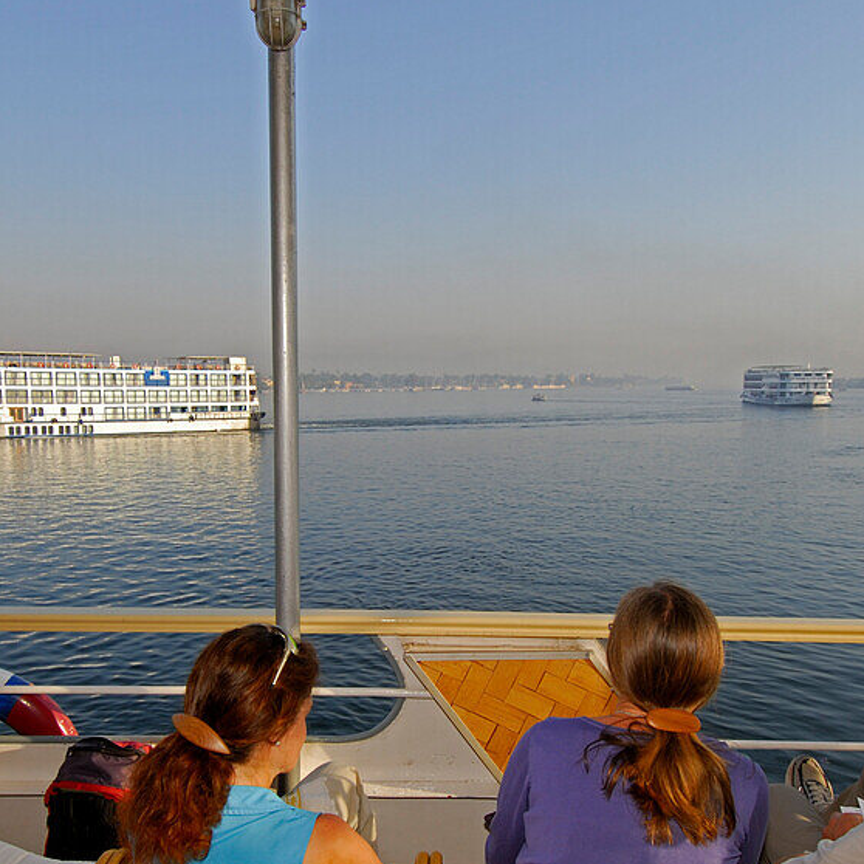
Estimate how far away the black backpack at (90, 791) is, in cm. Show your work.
Endpoints: (103, 736), (62, 860)
True size ≈ 34.6 cm
Size in the image = √((103 - 62)² + (860 - 736)²) = 131 px
Focal length ≈ 820 px
Distance = focal length · true size / size in the image = 820 · 34.6 / 131 = 216.6 cm
